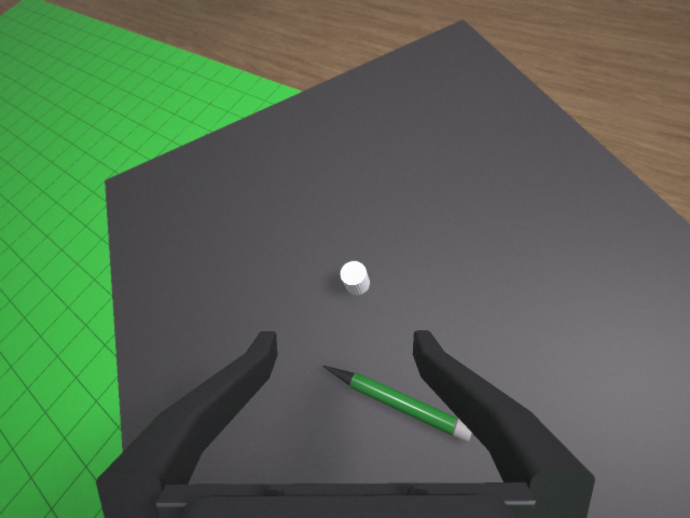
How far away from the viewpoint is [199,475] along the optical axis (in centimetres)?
22.9

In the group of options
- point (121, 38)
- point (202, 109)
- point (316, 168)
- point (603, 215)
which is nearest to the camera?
point (603, 215)

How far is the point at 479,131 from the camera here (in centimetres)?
30.9

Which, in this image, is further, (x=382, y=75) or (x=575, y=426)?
(x=382, y=75)

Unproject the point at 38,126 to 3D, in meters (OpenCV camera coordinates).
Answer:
(-0.380, -0.164, 0.444)

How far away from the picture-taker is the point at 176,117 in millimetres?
400

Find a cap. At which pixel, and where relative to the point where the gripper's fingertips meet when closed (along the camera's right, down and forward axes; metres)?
[355,277], offset (0.007, -0.028, 0.077)

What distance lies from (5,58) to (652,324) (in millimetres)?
845

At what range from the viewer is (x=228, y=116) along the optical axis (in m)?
0.383

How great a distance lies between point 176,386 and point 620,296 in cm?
30.7

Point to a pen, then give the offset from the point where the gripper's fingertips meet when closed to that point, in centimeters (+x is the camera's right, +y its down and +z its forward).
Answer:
(403, 403), offset (3.5, 4.6, 4.4)

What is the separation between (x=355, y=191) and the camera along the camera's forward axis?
30.6 centimetres

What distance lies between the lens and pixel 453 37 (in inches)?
14.56

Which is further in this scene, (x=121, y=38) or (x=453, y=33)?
(x=121, y=38)

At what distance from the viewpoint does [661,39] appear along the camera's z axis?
4.305ft

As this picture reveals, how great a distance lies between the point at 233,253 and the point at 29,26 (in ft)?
2.036

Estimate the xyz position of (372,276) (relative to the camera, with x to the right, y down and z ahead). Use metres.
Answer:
(0.021, 0.013, 0.268)

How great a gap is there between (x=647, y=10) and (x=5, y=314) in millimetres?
2084

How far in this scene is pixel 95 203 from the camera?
0.362m
